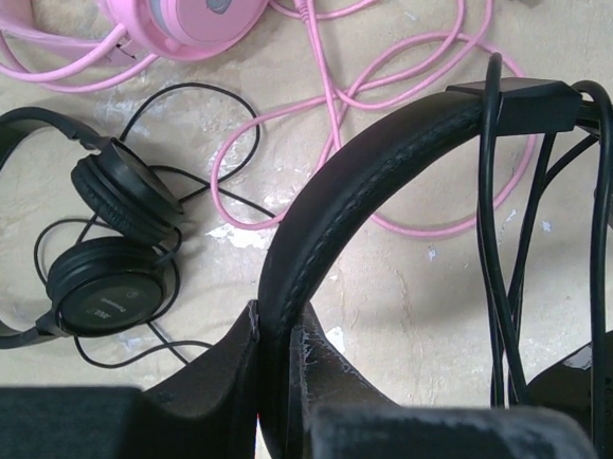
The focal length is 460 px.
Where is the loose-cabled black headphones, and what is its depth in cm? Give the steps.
Pixel: (105, 278)
Edge pixels: (37, 343), (83, 124)
Apparent span = √((83 − 37)² + (343 − 124)²) = 224 px
Actual span ≈ 14.0 cm
Depth = focal length × actual span ÷ apparent span = 460 × 14.0 ÷ 224 = 28.8 cm
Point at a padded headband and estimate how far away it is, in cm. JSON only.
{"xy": [7, 130], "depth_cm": 31.1}
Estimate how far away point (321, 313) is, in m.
0.30
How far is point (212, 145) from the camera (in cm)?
30.8
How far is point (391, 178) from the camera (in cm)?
10.5
